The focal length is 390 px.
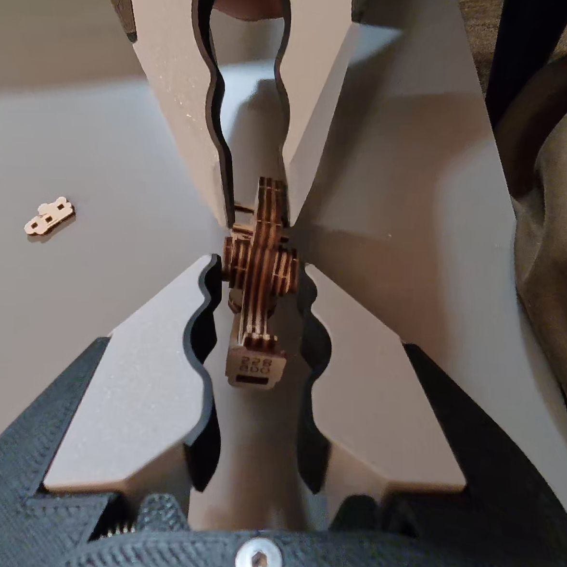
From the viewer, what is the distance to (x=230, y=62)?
0.24 metres

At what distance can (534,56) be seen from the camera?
1.107ft

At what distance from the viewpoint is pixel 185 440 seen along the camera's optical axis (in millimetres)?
68

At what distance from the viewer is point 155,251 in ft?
0.63

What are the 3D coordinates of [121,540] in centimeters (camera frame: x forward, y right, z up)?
(5.0, -2.2, -3.5)

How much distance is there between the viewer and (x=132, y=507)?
0.06m

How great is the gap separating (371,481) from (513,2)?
14.75 inches

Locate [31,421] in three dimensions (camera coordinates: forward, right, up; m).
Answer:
(0.070, -0.048, -0.026)

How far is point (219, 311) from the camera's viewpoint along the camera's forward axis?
0.18m

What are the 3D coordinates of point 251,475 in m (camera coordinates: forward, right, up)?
(0.150, -0.014, -0.077)

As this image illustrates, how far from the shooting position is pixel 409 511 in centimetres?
6.0

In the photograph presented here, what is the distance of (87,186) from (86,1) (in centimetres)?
15.8

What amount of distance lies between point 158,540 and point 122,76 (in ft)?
0.87

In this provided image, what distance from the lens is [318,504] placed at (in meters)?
0.14

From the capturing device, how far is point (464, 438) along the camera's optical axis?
0.07 metres
